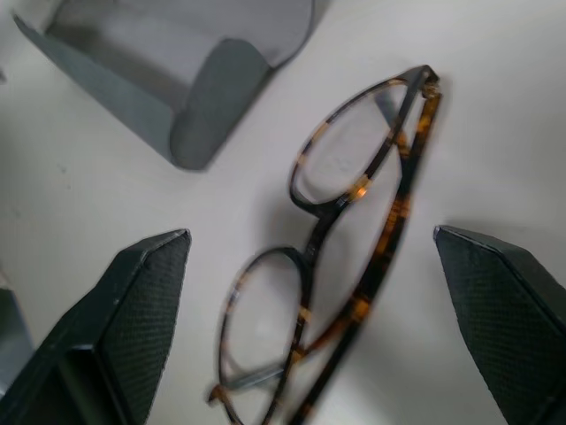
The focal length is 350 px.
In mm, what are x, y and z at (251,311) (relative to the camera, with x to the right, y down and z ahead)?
(-10, 35, 123)

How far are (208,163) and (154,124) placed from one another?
0.029 metres

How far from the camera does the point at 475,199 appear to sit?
10.3cm

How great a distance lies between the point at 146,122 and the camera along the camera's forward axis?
0.134 m

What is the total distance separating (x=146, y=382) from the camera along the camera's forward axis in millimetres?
69

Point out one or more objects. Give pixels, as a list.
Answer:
- glasses (409, 167)

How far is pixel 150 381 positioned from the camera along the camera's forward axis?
0.071m

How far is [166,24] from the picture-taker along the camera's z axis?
0.198 m

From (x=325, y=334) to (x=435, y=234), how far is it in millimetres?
45

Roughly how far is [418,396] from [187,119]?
0.394 ft

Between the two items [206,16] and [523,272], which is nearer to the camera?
[523,272]

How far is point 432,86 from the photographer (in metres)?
0.118

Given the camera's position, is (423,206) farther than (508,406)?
Yes

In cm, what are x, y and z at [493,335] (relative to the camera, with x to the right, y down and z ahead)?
(4.5, 2.6, 7.3)

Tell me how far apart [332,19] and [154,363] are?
0.146 m

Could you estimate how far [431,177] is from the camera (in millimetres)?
111

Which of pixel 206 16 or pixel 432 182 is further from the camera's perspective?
pixel 206 16

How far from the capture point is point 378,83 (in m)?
0.127
